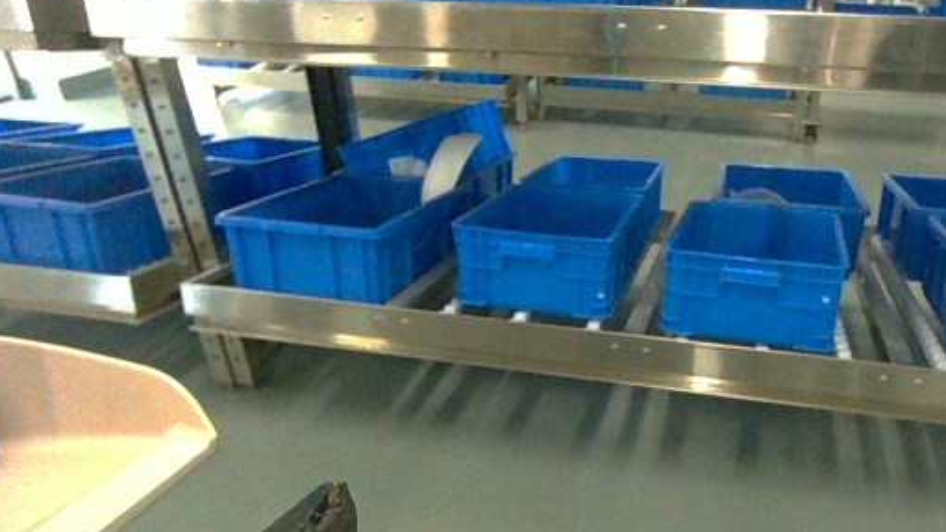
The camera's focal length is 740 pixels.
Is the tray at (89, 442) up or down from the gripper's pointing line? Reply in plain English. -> It's down in the gripper's frame.
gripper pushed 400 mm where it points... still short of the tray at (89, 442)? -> nope
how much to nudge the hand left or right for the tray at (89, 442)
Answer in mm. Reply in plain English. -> Around 225 mm left.
